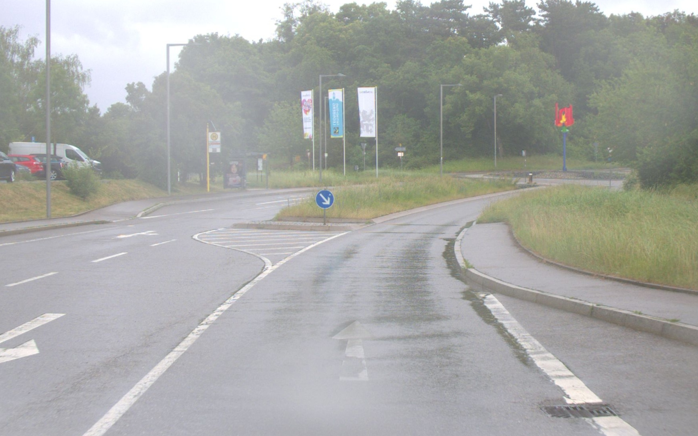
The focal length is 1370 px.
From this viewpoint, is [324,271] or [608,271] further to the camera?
[324,271]

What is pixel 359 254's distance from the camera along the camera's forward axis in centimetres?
4311

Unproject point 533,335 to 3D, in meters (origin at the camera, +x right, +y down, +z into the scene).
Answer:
(1.97, 1.25, 14.64)

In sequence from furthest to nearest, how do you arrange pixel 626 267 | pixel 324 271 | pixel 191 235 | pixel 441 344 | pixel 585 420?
pixel 324 271
pixel 191 235
pixel 626 267
pixel 441 344
pixel 585 420

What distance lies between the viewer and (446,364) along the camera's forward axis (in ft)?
39.4

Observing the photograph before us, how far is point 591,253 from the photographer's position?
74.3 feet

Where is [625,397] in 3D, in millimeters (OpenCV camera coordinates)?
(2058, 1335, 10217)

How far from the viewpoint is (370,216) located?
5033 cm

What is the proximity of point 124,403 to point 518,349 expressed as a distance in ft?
15.6

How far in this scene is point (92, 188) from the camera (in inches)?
2247

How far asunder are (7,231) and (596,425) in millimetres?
27548

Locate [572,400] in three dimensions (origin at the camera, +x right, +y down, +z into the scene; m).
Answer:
(1.67, 1.36, 10.26)

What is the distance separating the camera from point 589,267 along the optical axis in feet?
71.7

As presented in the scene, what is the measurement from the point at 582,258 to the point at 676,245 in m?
1.76

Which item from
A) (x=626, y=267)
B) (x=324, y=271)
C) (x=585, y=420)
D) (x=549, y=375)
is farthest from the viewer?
(x=324, y=271)

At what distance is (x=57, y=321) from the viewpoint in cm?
1515

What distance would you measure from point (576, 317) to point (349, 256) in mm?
27072

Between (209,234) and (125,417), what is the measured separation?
26800 millimetres

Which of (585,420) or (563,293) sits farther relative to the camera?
(563,293)

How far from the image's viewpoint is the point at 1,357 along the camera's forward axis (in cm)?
1191

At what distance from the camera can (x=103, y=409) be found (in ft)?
31.0

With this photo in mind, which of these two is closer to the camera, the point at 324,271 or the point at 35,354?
the point at 35,354

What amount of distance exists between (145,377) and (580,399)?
11.4 ft
